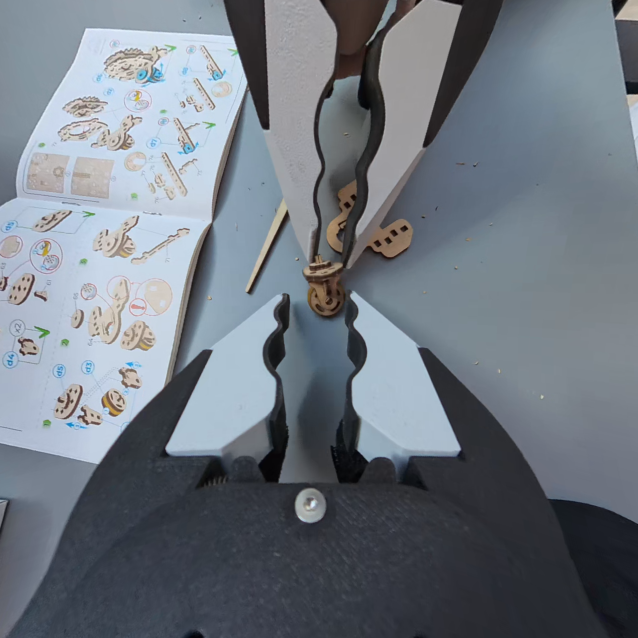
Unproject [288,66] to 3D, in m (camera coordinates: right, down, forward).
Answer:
(-0.011, -0.091, 0.096)

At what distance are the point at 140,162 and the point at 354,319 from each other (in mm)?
184

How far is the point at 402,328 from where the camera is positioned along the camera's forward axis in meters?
0.16

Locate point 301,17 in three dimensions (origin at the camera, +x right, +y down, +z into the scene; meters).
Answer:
(-0.006, -0.101, 0.090)

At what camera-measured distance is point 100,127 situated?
189 millimetres

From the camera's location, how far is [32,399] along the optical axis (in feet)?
0.51

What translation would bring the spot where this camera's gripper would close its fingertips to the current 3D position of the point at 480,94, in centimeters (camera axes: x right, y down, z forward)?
(11.1, -14.0, 3.1)

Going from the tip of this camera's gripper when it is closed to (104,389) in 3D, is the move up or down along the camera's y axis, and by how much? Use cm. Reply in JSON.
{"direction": "down", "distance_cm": 5.5}

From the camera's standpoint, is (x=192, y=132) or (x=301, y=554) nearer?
(x=301, y=554)

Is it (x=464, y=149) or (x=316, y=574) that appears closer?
(x=316, y=574)

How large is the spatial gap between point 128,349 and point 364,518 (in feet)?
0.53

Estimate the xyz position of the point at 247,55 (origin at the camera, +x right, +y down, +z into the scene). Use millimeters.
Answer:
(-25, -92, 94)

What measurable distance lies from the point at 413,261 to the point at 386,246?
0.02m

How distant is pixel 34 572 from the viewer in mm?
140

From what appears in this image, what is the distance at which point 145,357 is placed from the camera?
0.15 meters

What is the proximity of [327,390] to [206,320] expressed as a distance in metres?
0.08

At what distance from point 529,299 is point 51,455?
28.7cm

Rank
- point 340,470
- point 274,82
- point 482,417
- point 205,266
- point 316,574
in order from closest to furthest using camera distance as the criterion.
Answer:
point 316,574, point 482,417, point 274,82, point 340,470, point 205,266

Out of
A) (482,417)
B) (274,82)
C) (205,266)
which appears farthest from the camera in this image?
(205,266)

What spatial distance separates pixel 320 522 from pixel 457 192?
19.1 centimetres

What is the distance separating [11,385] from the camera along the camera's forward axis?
156 mm

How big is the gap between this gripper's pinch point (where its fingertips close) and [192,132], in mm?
146

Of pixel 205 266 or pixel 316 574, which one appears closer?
pixel 316 574

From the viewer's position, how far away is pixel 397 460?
0.208 feet

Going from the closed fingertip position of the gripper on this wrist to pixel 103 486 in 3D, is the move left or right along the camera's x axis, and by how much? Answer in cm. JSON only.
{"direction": "left", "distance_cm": 4.5}

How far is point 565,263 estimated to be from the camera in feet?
0.52

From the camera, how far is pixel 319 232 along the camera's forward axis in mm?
131
